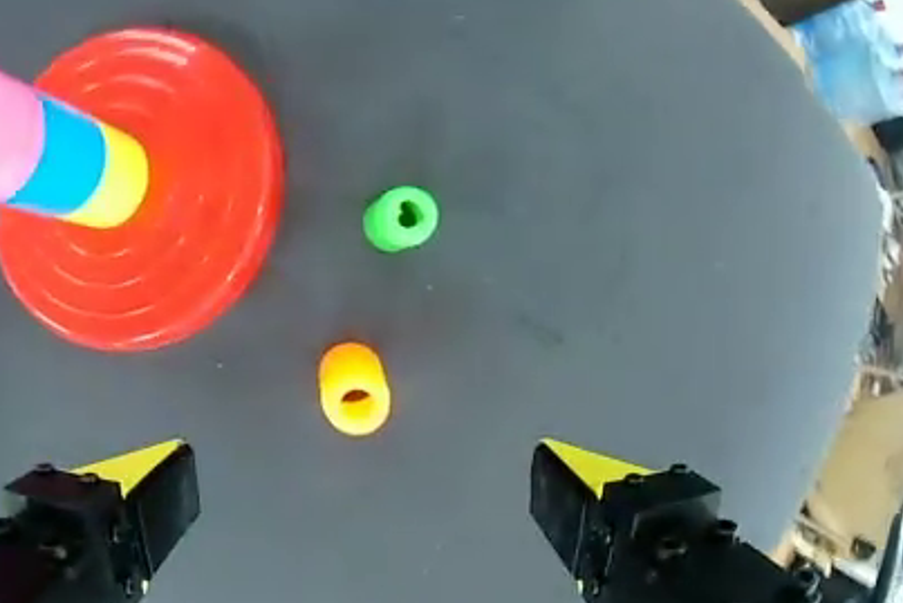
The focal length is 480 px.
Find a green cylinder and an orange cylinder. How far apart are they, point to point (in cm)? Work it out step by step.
Green cylinder: at (402, 218), depth ≈ 19.7 cm
Orange cylinder: at (352, 375), depth ≈ 19.1 cm
Gap in the image plane ≈ 6.8 cm
Depth gap = 19.7 - 19.1 = 0.6 cm
Distance = √(gap in the image plane² + depth gap²) = √(6.8² + 0.6²) = 6.8 cm
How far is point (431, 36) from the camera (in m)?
0.238
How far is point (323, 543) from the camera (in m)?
0.245
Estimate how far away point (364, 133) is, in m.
0.236
